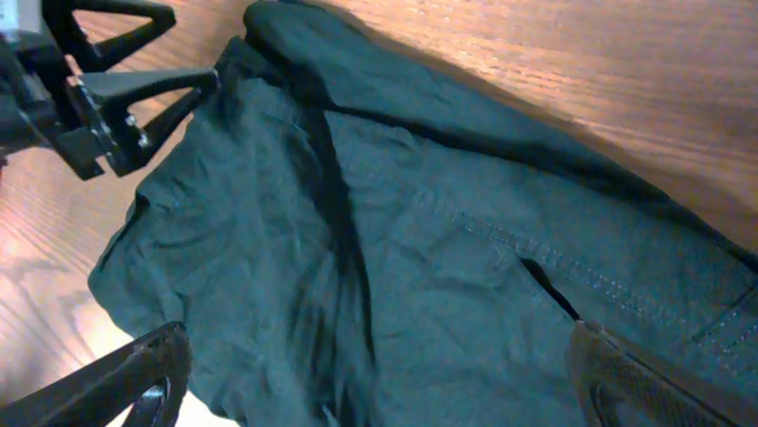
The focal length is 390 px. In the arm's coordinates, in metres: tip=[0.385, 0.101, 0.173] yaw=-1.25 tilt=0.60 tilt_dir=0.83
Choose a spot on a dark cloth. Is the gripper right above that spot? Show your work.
Dark cloth: at (428, 261)
Going straight down, the gripper lands at: (457, 287)
Offset right in the image ~ -0.020 m
Offset up in the image ~ 0.017 m
Image right, in the arm's axes = (cos(yaw), sin(yaw)) = (cos(-1.25), sin(-1.25)) = (0.315, -0.949)
Image up, in the arm's axes = (-sin(yaw), cos(yaw)) = (0.949, 0.315)
Move = offset right * image right + offset up * image up = -0.020 * (0.315, -0.949) + 0.017 * (0.949, 0.315) = (0.010, 0.024) m
New position = tip + move = (0.385, 0.101) + (0.010, 0.024) = (0.395, 0.125) m
Length of the move = sqrt(0.010**2 + 0.024**2) = 0.026 m
Lined up (within 0.02 m)? 0.026 >= 0.02, so no
